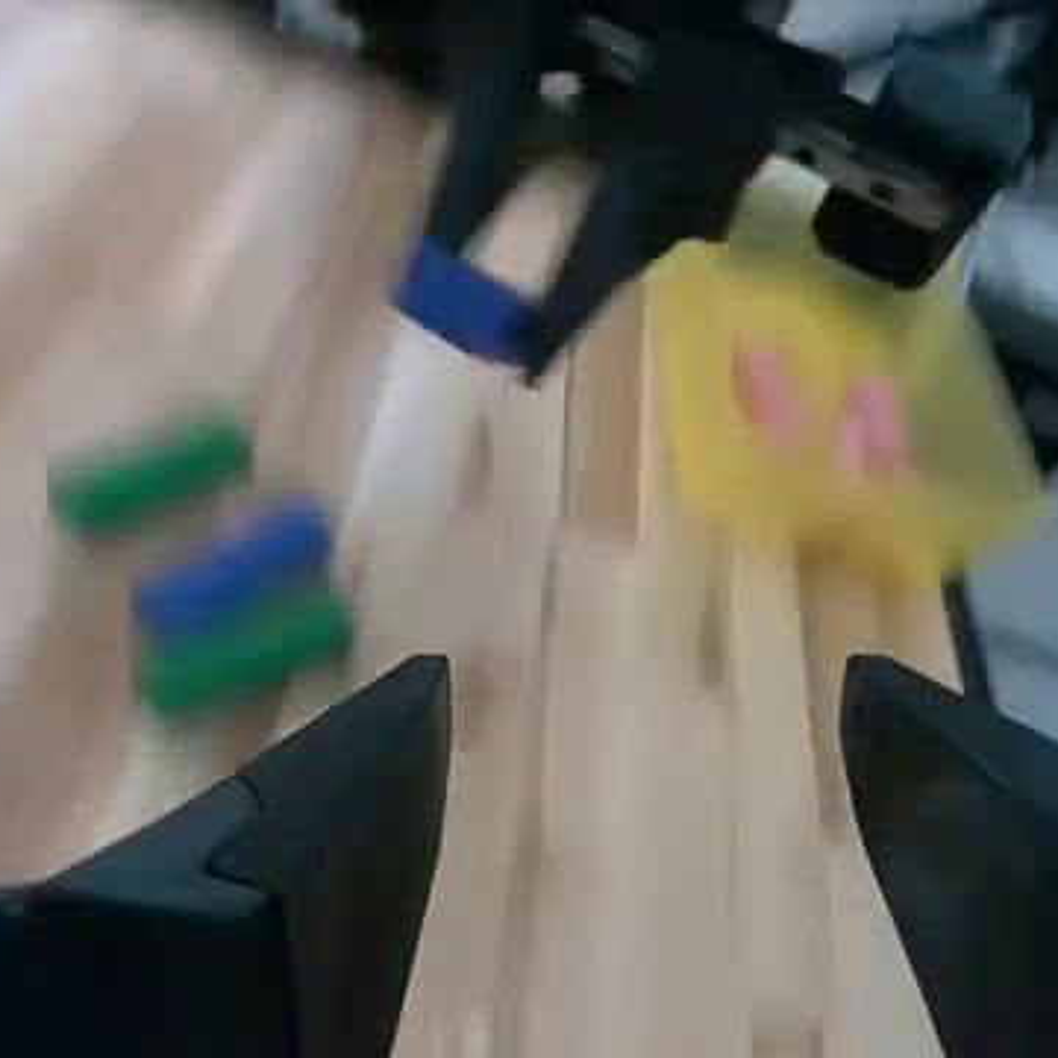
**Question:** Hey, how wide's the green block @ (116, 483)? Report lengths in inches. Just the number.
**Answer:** 1.1

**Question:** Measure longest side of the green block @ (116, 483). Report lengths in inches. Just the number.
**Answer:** 2.9

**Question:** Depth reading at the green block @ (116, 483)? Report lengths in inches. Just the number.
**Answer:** 13.5

